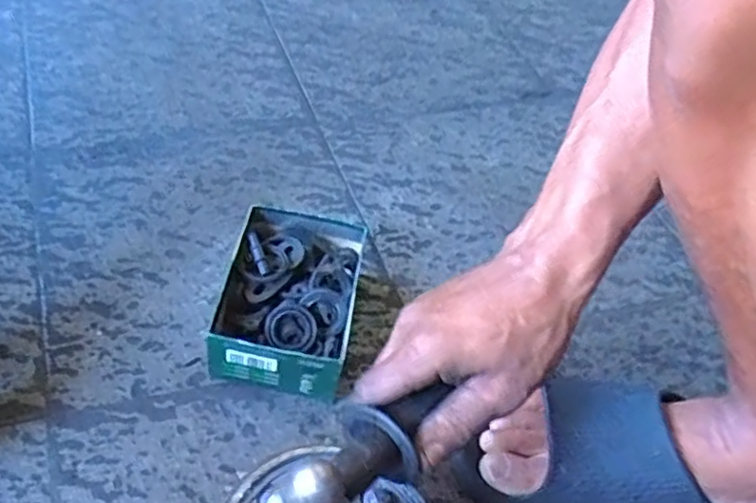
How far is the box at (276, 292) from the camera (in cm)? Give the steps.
Opposite edges: (306, 214), (270, 388)
True span ≈ 14.4 cm
Apparent span = √((306 - 270)² + (388 - 214)²) = 178 px
Focal length ≈ 680 px
Depth = focal length × true span / apparent span = 680 × 14.4 / 178 = 55.0 cm
